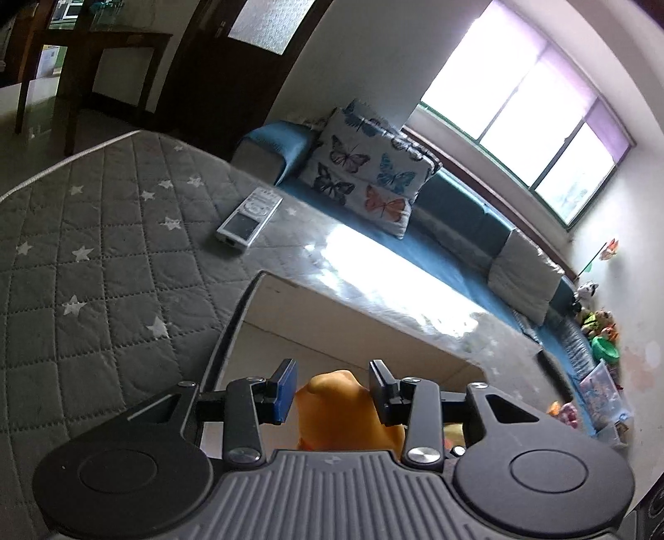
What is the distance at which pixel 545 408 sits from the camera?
0.492 meters

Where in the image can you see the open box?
(249, 308)

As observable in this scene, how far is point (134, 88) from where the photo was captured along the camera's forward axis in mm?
1590

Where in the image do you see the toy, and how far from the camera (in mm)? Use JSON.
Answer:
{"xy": [340, 403], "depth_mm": 133}

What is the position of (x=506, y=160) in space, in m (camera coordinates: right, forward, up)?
(1.531, 2.252, 1.176)

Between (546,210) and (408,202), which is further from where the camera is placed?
(546,210)

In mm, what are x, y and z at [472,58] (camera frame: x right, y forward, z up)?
(1138, 1809, 1934)

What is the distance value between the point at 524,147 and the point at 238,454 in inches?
118.31

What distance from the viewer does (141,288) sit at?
258 mm

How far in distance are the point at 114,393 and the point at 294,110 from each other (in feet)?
6.313

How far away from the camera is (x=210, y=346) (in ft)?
0.853

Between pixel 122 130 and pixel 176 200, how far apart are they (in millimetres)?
2098

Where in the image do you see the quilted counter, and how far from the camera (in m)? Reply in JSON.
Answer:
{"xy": [83, 249], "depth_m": 0.242}

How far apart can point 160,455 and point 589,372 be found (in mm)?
2353

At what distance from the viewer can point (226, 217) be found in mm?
405

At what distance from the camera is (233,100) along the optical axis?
179.4 cm

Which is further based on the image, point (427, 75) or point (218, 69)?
point (218, 69)

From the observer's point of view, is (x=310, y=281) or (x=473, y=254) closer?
(x=310, y=281)

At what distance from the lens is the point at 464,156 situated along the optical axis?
2190mm

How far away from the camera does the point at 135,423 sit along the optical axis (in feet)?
0.213
